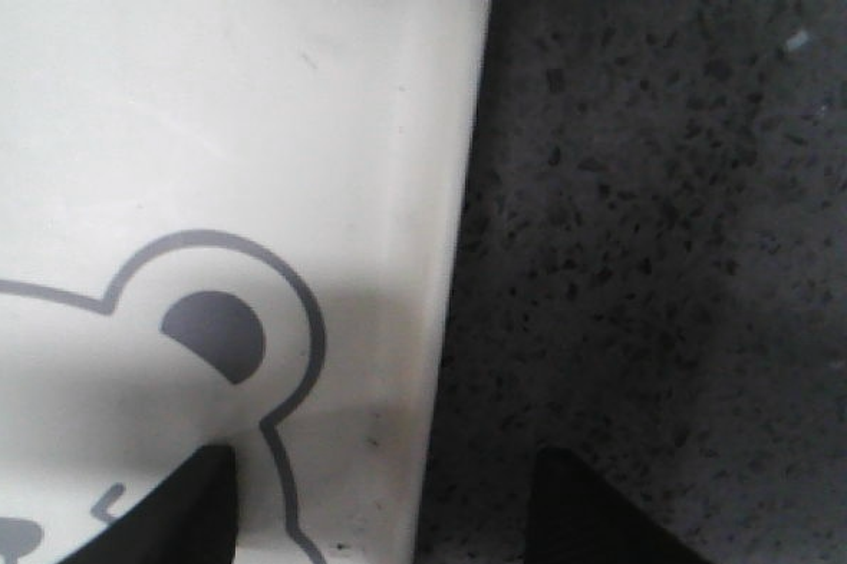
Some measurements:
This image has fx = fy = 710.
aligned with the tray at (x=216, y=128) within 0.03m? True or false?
false
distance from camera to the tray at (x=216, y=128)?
0.106m
